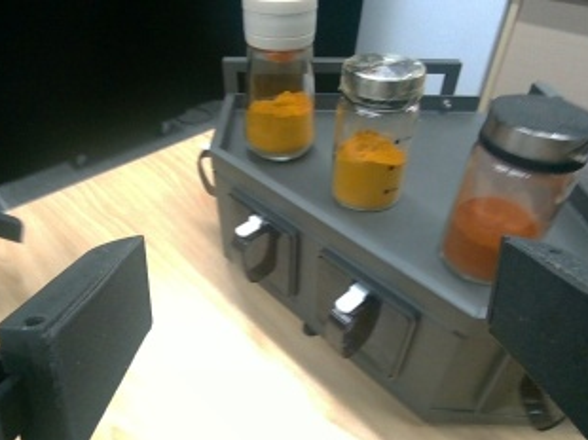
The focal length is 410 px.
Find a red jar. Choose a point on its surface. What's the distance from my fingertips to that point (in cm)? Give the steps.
Where the fingertips would meet: at (316, 259), depth ≈ 11.2 cm
Red jar: at (516, 190), depth ≈ 22.4 cm
Ahead = object depth − fingertip depth = 22.4 − 11.2 = 11.2 cm
Right of the fingertips ≈ 11.9 cm
Down from the fingertips ≈ -2.9 cm
Distance = √(ahead² + right² + down²) = √(11.2² + 11.9² + (-2.9)²) = 16.6 cm
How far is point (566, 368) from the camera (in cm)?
7.6
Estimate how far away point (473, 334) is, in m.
0.237
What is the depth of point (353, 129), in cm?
29.4
